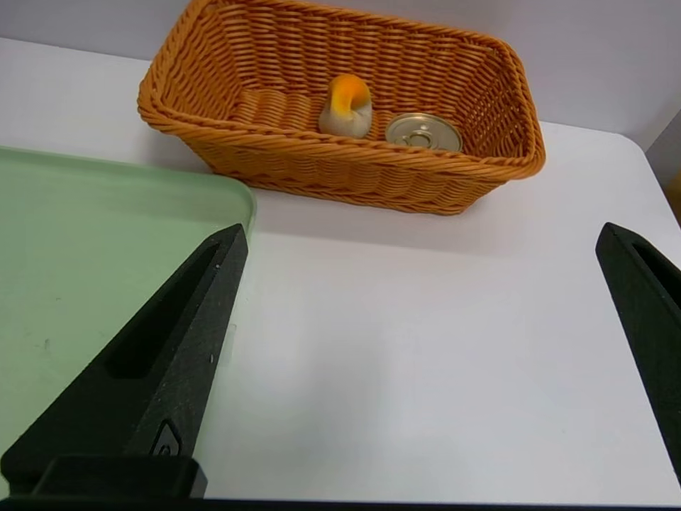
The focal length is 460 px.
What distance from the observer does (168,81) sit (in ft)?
1.146

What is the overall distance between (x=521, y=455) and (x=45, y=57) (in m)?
0.564

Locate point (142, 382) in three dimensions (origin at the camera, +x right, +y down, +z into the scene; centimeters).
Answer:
(-3.4, 2.2, 8.3)

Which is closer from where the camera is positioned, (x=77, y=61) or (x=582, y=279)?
(x=582, y=279)

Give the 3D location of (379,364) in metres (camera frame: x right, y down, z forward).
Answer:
(0.028, 0.074, 0.313)

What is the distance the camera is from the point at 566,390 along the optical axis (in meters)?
0.312

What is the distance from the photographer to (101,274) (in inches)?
13.29

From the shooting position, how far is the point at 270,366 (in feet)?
1.004

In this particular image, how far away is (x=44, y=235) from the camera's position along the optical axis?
1.159 ft

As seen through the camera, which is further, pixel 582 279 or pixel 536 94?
pixel 536 94

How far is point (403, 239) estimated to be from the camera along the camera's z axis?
38.7cm

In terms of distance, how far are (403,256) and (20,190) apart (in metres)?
0.303

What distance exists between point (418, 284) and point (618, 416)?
0.552ft

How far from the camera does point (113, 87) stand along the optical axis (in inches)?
18.58

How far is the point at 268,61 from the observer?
17.92 inches

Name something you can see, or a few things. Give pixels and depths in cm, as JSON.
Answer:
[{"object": "bun", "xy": [345, 107], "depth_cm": 40.1}, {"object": "can", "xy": [424, 130], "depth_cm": 39.8}]

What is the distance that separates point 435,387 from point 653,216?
1.019ft

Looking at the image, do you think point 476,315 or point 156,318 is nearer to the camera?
point 156,318
